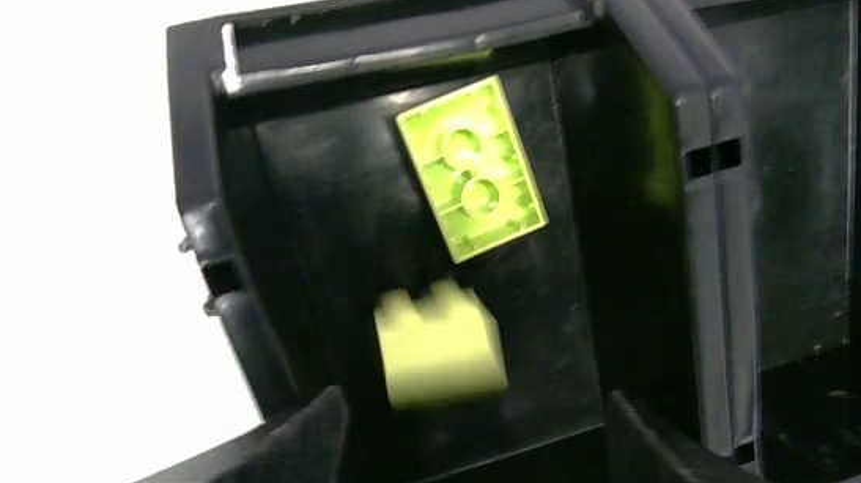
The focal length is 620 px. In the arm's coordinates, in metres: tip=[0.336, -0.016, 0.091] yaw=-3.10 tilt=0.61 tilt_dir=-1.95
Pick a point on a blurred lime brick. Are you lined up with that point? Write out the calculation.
Blurred lime brick: pixel (441, 350)
Going straight down, the gripper lands at: (457, 371)
Offset right in the image ≈ -0.003 m
Offset up in the image ≈ 0.005 m
Image right, in the arm's axes = (cos(yaw), sin(yaw)) = (cos(-3.10), sin(-3.10)) = (-0.999, -0.042)
Image up, in the arm's axes = (-sin(yaw), cos(yaw)) = (0.042, -0.999)
Move = offset right × image right + offset up × image up = -0.003 × (-0.999, -0.042) + 0.005 × (0.042, -0.999) = (0.003, -0.005) m
Target = tip + move = (0.336, -0.016) + (0.003, -0.005) = (0.339, -0.021) m
Distance to move = √(0.003² + (-0.005)²) = 0.006 m
Lined up (within 0.02 m)? 0.006 < 0.02, so yes
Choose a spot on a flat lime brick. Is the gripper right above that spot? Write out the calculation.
Flat lime brick: pixel (472, 167)
Going straight down, the gripper lands at: (457, 371)
Offset right in the image ≈ 0.013 m
Offset up in the image ≈ 0.050 m
Image right, in the arm's axes = (cos(yaw), sin(yaw)) = (cos(-3.10), sin(-3.10)) = (-0.999, -0.042)
Image up, in the arm's axes = (-sin(yaw), cos(yaw)) = (0.042, -0.999)
Move = offset right × image right + offset up × image up = 0.013 × (-0.999, -0.042) + 0.050 × (0.042, -0.999) = (-0.011, -0.050) m
Target = tip + move = (0.336, -0.016) + (-0.011, -0.050) = (0.325, -0.066) m
Distance to move = √((-0.011)² + (-0.050)²) = 0.051 m
Lined up (within 0.02 m)? 0.051 ≥ 0.02, so no
